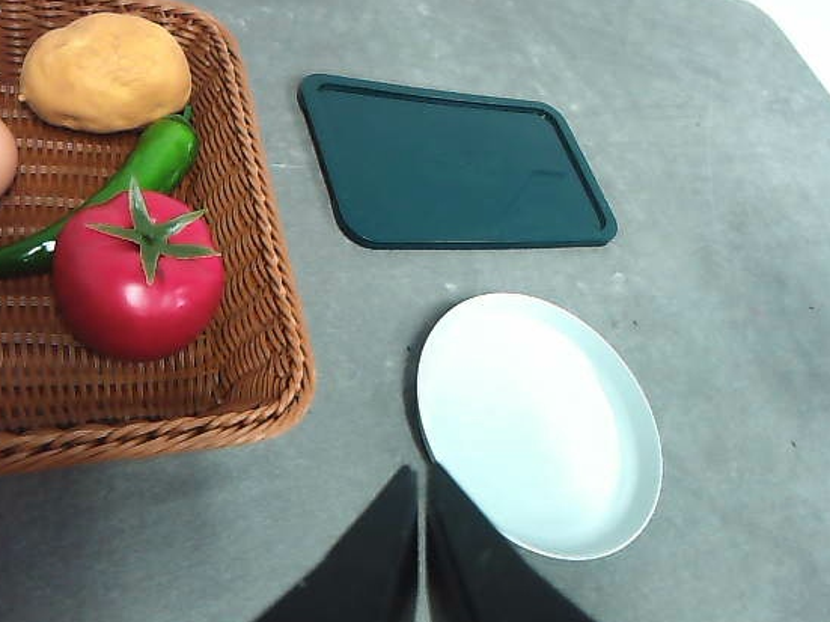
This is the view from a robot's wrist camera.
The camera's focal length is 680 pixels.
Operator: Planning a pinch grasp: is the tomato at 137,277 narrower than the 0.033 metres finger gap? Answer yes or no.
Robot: No
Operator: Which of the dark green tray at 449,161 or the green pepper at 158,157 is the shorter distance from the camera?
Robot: green pepper
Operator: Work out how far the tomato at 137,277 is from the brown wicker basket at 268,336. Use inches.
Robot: 2.9
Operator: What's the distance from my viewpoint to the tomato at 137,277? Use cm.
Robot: 31.1
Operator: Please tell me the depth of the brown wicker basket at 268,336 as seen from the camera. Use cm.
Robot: 35.8
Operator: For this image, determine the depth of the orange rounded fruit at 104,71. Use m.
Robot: 0.378
